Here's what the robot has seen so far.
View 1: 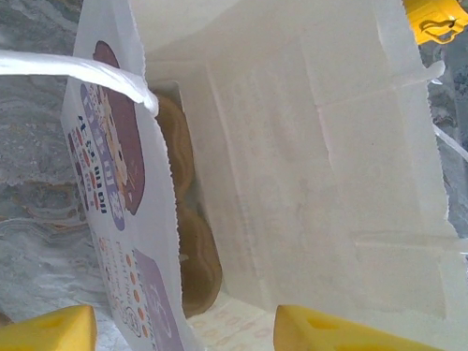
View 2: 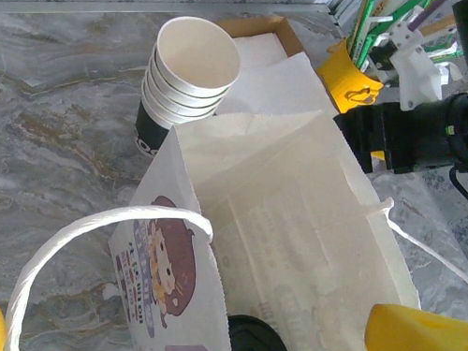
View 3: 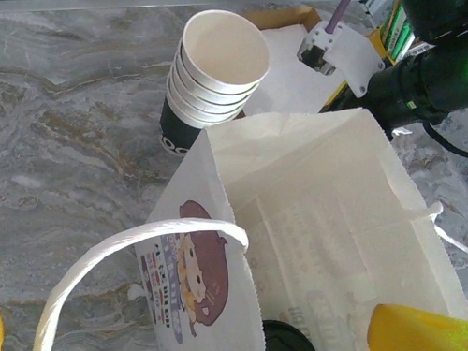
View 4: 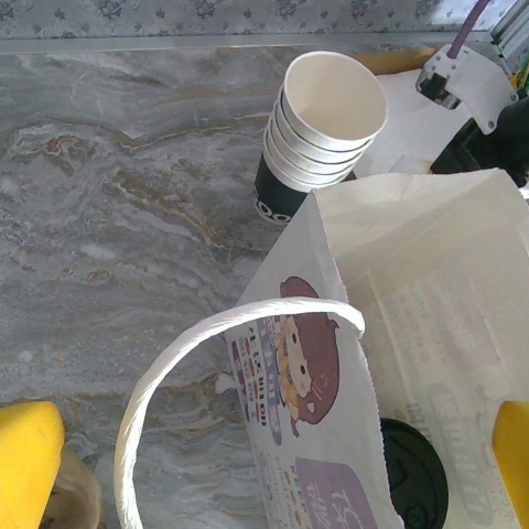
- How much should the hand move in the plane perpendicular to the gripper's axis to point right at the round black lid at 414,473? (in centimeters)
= right 9.5, then down 18.2
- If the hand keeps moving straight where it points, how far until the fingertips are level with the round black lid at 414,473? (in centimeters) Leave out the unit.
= 13.5
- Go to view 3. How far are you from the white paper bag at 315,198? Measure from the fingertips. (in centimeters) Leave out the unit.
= 22.0
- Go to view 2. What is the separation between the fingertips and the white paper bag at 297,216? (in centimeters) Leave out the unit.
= 21.5
